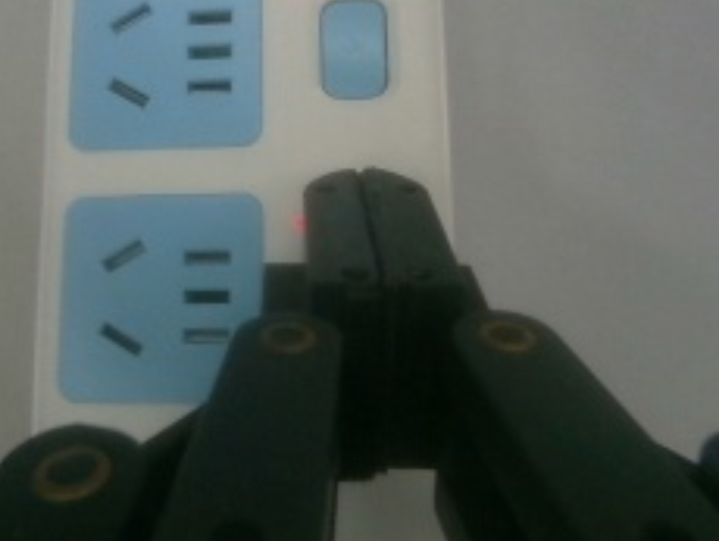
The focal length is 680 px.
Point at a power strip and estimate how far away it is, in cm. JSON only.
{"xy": [248, 17], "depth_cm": 11.9}
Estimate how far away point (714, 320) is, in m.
0.132
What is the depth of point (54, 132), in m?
0.119
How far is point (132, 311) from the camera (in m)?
0.112
